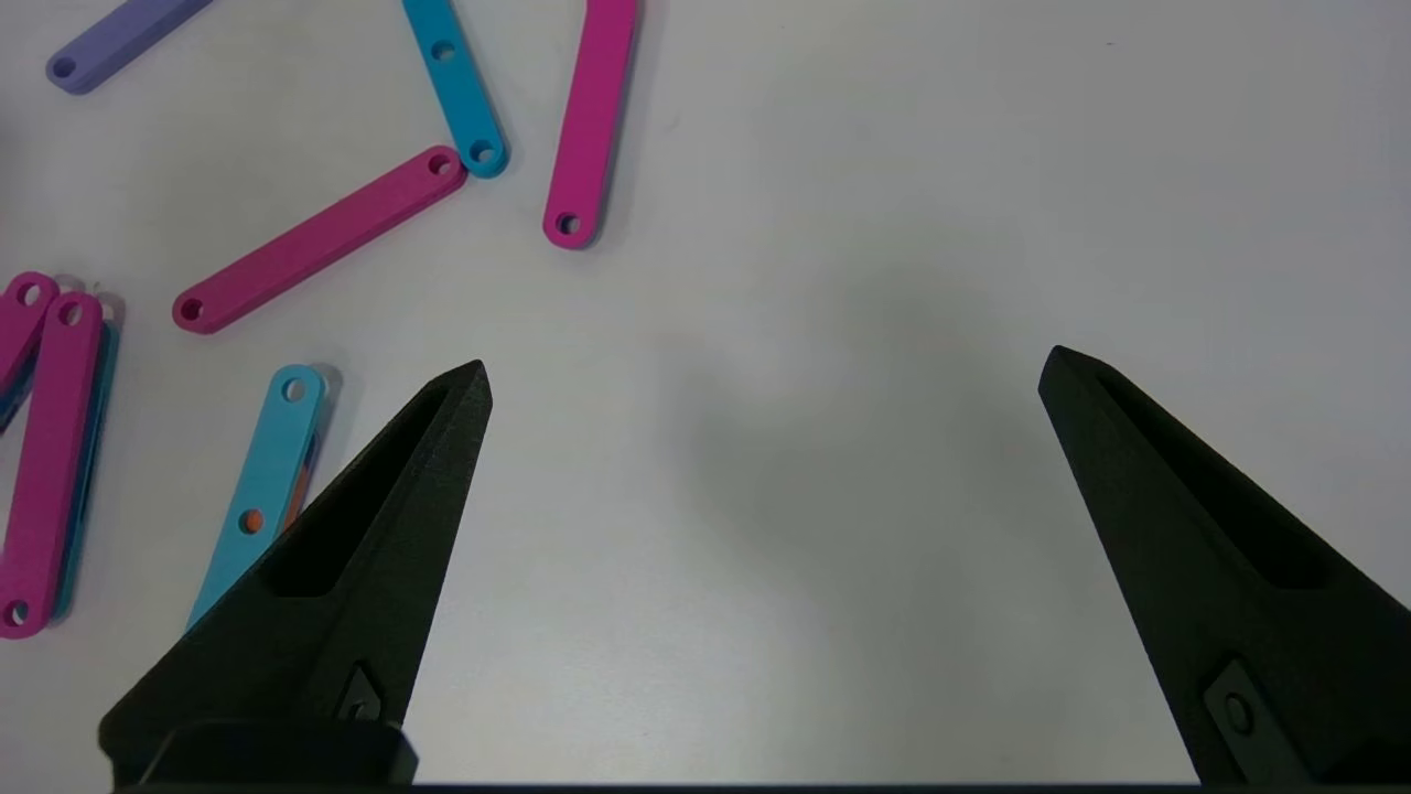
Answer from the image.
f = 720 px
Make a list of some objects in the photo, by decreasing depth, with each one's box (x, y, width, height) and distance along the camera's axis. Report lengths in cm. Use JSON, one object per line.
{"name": "blue plastic strip", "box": [403, 0, 106, 179], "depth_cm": 29.4}
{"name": "blue plastic strip", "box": [50, 321, 70, 304], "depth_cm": 28.6}
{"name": "magenta plastic strip", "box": [0, 272, 60, 122], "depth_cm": 28.5}
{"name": "magenta plastic strip", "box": [172, 146, 294, 188], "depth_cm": 28.4}
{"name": "blue plastic strip", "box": [0, 355, 37, 78], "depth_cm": 28.1}
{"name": "magenta plastic strip", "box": [542, 0, 97, 249], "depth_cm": 27.5}
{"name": "blue plastic strip", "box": [187, 365, 139, 265], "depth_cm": 26.3}
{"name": "magenta plastic strip", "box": [0, 292, 103, 348], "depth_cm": 25.9}

